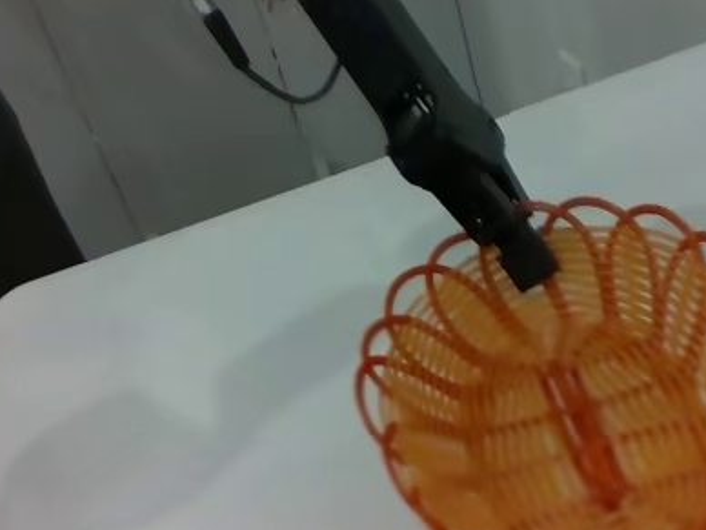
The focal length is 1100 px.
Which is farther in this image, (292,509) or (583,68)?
(583,68)

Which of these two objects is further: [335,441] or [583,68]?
[583,68]

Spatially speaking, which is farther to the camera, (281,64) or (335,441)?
(281,64)

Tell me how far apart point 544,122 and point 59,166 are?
4.781ft

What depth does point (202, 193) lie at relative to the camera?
2.176 m

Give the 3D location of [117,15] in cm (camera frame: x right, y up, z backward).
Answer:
(-40.3, 42.8, -195.6)

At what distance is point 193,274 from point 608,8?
899 mm

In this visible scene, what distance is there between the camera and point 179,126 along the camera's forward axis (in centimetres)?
208.9

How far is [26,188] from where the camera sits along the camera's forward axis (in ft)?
4.644

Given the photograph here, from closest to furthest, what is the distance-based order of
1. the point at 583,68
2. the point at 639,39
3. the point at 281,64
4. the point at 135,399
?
the point at 135,399 → the point at 639,39 → the point at 583,68 → the point at 281,64

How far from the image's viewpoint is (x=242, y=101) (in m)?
2.076

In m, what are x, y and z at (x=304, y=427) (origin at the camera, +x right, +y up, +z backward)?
(-0.025, -0.084, -0.570)

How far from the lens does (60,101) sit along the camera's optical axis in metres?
2.031

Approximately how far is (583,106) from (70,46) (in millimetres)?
1352

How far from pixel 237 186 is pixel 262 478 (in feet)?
5.460

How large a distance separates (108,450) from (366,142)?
1.606m

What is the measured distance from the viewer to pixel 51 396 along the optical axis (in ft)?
2.160

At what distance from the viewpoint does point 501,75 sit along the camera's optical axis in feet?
6.493

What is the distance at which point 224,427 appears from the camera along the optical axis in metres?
0.587

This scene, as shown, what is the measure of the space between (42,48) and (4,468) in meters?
1.491

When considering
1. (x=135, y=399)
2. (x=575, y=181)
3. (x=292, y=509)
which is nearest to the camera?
(x=292, y=509)

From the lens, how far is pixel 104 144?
208.7cm

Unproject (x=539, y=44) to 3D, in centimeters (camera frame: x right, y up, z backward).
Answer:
(29.5, 34.9, -173.8)
